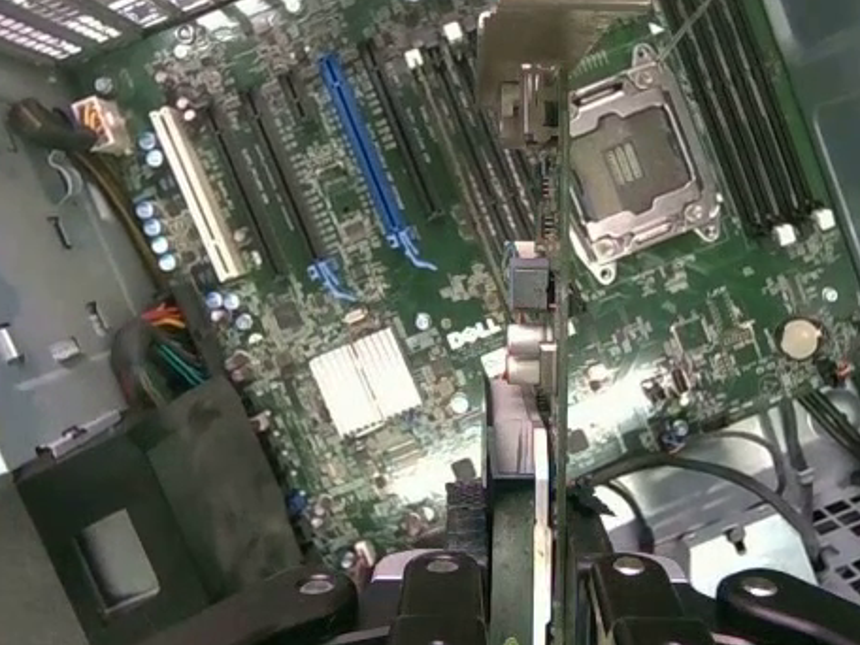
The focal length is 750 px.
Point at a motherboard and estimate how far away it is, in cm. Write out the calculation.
Location: (323, 176)
Opposite edges: (200, 301), (785, 77)
Span in the image = √((785 - 200)² + (301 - 77)²) = 626 px
Real span ≈ 30.6 cm
Distance from the camera = focal length · real span / span in the image = 750 · 30.6 / 626 = 36.7 cm
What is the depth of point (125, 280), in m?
0.341
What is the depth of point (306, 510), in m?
0.376
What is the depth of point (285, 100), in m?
0.359
